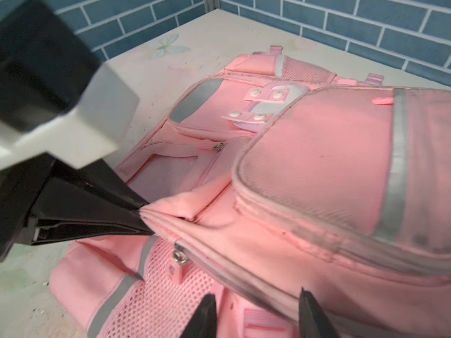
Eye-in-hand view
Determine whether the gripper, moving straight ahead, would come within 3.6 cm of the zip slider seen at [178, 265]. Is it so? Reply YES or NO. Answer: NO.
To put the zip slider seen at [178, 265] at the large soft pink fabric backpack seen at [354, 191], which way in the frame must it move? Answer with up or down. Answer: Up.
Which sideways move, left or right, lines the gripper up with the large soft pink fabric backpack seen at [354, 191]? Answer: Right.
